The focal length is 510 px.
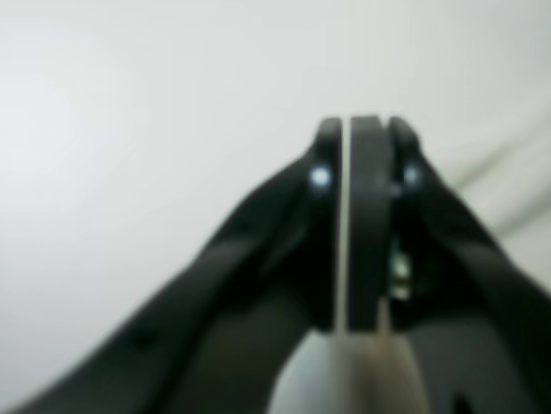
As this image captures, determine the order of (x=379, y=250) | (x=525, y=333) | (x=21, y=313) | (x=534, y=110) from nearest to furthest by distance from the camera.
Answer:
1. (x=525, y=333)
2. (x=379, y=250)
3. (x=21, y=313)
4. (x=534, y=110)

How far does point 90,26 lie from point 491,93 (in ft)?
0.518

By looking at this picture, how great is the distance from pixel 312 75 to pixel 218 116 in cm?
4.0

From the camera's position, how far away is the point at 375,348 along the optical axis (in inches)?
6.40

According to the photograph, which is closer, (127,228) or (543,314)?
(543,314)

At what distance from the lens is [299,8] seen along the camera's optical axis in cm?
19.5

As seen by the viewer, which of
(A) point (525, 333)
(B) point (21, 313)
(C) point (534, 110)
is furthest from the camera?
(C) point (534, 110)

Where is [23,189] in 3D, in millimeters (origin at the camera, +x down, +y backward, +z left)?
(-6, -161, 72)

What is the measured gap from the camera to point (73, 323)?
15.6 centimetres

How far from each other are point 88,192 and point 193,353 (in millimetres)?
112

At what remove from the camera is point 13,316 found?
153 mm

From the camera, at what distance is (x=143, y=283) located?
16.2cm

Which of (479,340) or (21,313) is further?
(21,313)

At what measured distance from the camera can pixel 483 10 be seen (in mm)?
217

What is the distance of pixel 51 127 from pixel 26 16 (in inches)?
1.51

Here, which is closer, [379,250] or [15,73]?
[379,250]

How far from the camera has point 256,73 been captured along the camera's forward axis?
185mm

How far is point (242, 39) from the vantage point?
18.7cm

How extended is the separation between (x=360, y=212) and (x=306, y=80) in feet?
0.343

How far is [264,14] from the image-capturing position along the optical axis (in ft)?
0.627

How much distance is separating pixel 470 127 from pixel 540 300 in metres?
0.151

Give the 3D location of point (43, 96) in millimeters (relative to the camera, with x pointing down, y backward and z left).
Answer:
(-34, -168, 70)

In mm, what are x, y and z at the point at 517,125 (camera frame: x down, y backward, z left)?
(-35, -207, -105)
